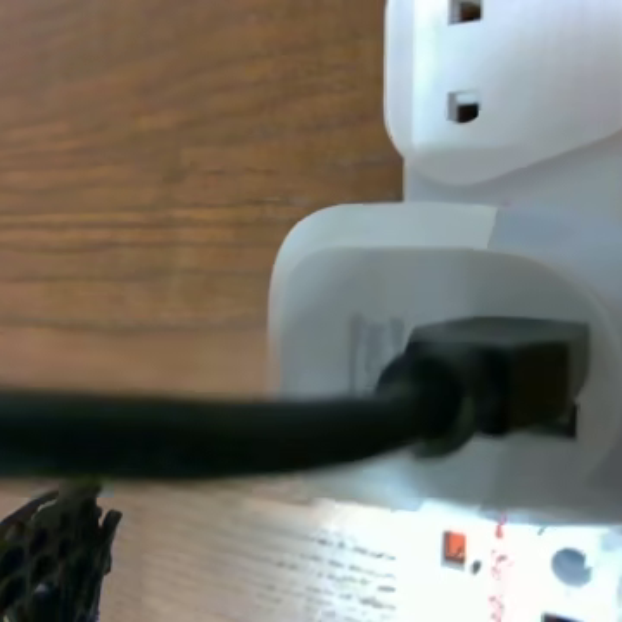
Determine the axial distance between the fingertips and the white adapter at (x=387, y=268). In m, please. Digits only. 0.005
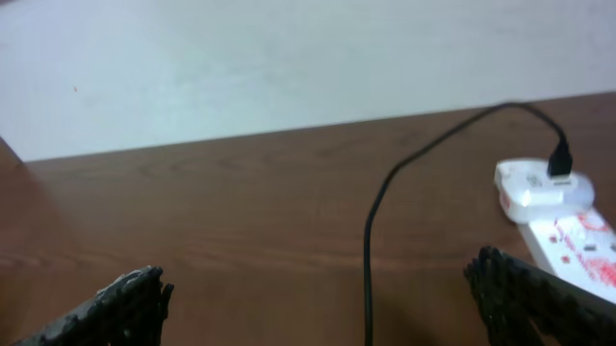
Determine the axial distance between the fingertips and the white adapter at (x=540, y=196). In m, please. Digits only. 0.180
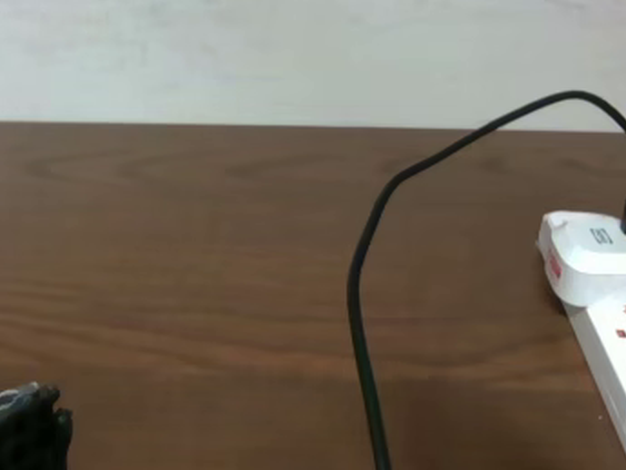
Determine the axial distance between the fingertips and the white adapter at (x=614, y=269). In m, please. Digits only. 0.219
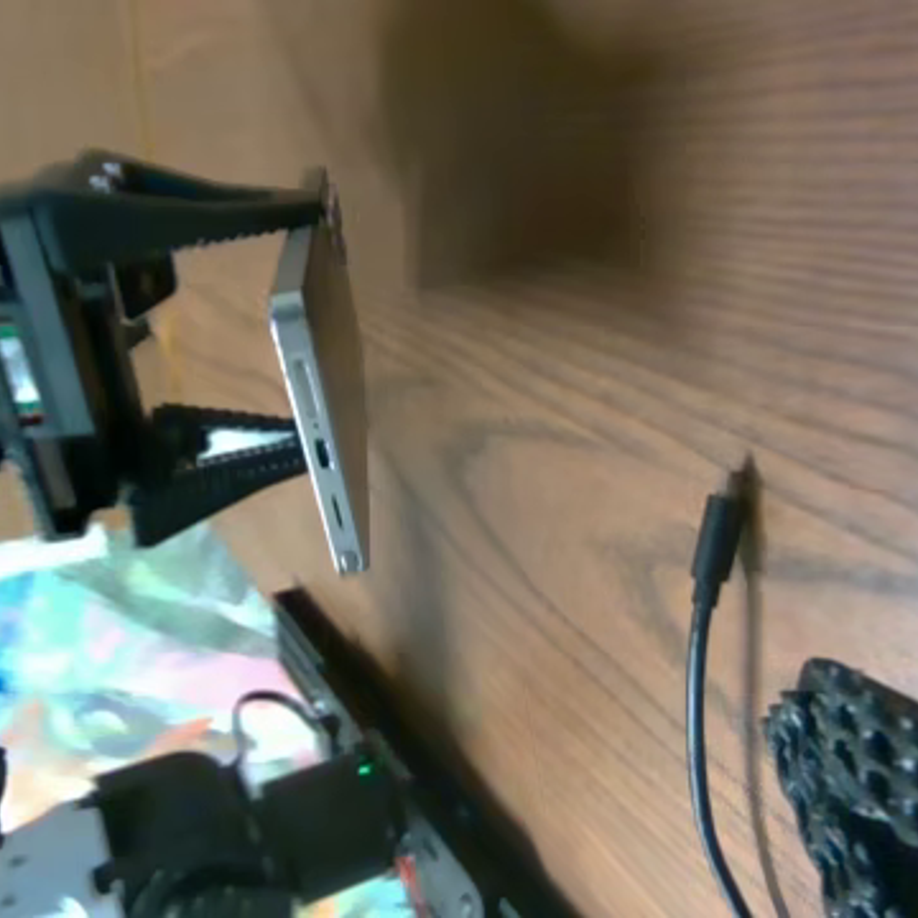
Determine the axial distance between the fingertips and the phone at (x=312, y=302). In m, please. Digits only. 0.118
